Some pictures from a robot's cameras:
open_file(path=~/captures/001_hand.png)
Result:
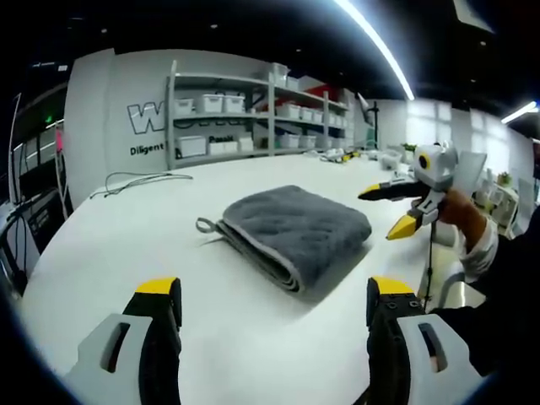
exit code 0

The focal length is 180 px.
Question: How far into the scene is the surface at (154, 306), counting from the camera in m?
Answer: 0.06 m

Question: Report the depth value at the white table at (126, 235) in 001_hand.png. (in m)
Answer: 0.27 m

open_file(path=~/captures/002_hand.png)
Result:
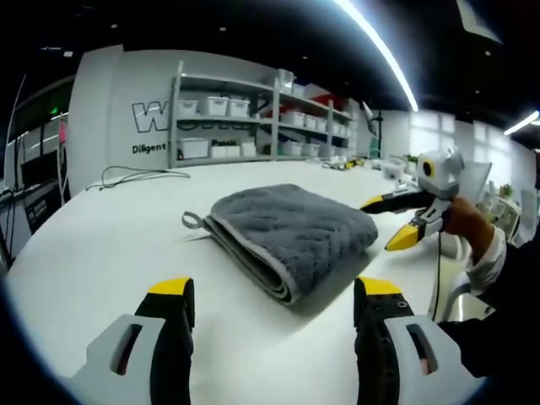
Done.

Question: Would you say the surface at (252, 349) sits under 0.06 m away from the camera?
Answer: No

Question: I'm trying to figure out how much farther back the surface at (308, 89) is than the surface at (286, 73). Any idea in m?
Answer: 1.16 m

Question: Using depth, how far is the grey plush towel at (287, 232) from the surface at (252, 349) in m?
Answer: 0.11 m

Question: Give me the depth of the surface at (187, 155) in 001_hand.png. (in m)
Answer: 2.22 m

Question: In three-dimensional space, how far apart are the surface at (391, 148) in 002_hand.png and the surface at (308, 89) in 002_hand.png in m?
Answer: 3.39 m

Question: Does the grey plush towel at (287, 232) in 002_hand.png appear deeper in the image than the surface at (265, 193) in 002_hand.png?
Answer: No

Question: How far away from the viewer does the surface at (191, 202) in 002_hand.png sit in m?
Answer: 0.41 m

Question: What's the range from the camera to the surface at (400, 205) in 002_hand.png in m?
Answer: 0.26 m

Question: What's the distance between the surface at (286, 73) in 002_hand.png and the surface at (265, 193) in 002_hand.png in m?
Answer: 3.16 m

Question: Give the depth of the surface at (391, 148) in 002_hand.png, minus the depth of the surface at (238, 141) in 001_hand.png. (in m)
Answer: 2.13 m

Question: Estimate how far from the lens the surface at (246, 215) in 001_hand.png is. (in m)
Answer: 0.25 m

